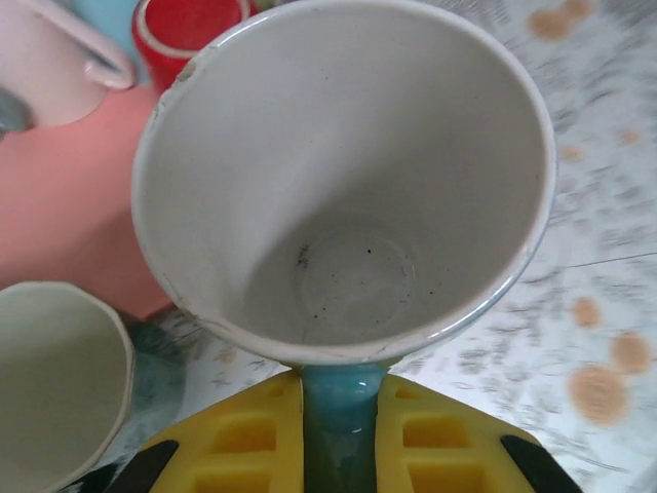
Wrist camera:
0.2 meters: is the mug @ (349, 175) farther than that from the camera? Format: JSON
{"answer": false}
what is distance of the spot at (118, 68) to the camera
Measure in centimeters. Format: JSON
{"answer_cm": 29.7}
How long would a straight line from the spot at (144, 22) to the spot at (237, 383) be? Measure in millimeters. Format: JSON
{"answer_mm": 235}
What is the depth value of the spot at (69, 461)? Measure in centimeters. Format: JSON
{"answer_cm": 17.1}
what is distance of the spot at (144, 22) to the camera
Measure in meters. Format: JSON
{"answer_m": 0.244}
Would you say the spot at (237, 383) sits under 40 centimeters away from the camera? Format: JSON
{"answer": true}
